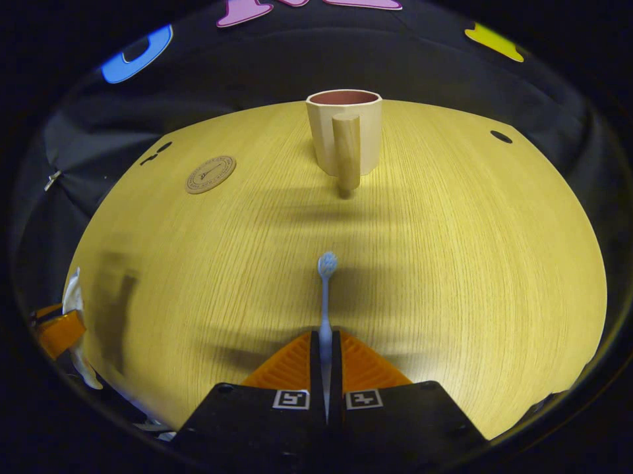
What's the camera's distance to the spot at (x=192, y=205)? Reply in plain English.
I'd estimate 9.8 in.
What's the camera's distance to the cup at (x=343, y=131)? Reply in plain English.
I'd estimate 5.5 in.
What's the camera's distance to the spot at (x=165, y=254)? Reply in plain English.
I'd estimate 8.3 in.
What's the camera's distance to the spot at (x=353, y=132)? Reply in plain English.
I'd estimate 5.6 in.
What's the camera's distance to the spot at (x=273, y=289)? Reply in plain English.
I'd estimate 6.6 in.
